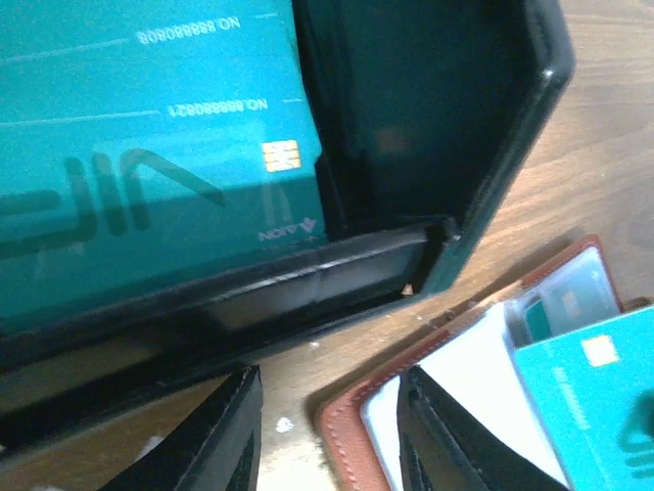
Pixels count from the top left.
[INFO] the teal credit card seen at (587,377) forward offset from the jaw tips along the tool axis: 38 millimeters
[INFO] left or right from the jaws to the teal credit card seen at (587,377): right
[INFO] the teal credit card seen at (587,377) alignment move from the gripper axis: right 93 millimeters and down 31 millimeters
